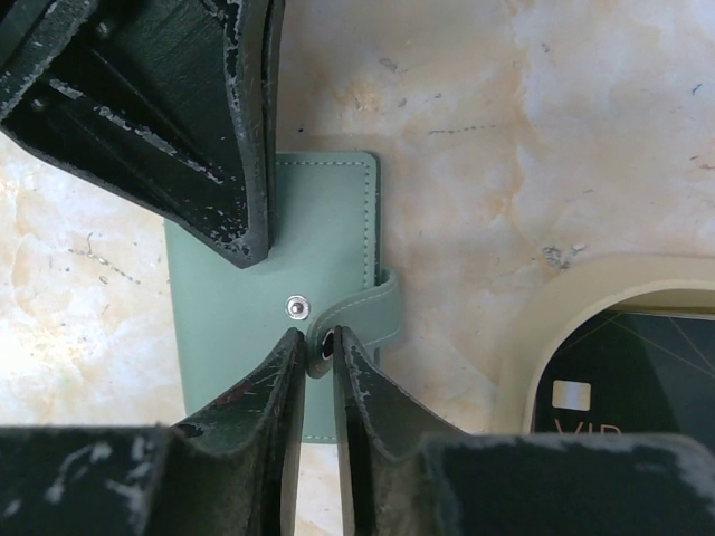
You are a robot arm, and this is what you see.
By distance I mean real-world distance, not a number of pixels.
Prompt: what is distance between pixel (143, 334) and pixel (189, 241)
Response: about 54 millimetres

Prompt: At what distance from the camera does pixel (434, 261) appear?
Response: about 175 millimetres

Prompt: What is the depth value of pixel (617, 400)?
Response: about 152 millimetres

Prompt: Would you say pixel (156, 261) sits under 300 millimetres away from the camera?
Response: yes

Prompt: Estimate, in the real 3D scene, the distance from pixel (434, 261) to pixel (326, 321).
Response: about 47 millimetres

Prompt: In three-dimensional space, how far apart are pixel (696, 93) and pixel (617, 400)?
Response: about 99 millimetres

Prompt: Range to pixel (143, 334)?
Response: about 194 millimetres

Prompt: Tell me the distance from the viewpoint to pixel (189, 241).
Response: about 167 millimetres

